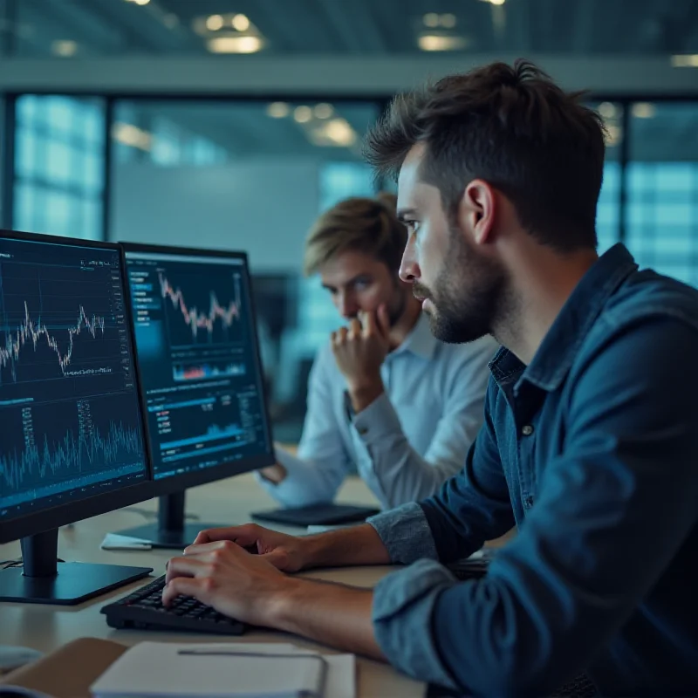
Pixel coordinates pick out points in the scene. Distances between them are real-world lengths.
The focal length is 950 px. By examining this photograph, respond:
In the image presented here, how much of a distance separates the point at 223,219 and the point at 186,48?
0.96 meters

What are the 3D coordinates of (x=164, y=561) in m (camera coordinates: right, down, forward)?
(-0.29, 0.33, 1.49)

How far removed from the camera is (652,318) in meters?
0.96

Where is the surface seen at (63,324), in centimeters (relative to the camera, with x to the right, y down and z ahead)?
(-37, -3, 125)

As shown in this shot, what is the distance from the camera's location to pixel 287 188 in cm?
534

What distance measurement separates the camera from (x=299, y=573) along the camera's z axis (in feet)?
4.48

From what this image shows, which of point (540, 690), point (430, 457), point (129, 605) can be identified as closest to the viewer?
point (540, 690)

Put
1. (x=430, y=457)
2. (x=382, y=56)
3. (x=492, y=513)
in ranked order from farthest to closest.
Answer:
(x=382, y=56)
(x=430, y=457)
(x=492, y=513)

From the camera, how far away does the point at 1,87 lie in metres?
5.40

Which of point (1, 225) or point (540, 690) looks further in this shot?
point (1, 225)

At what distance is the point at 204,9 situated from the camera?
496 centimetres

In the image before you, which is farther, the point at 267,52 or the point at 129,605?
the point at 267,52

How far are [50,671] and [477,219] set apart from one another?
0.68m

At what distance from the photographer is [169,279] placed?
5.24ft

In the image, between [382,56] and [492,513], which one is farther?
[382,56]

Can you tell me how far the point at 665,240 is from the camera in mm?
5344

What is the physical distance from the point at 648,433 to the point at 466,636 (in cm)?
26

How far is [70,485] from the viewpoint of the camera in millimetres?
1225

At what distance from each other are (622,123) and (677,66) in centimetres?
40

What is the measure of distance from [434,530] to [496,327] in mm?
394

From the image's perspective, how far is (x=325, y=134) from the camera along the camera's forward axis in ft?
19.5

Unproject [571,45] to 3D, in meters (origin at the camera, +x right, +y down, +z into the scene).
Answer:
(1.18, -1.61, 5.04)

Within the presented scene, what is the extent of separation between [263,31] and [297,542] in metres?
4.27
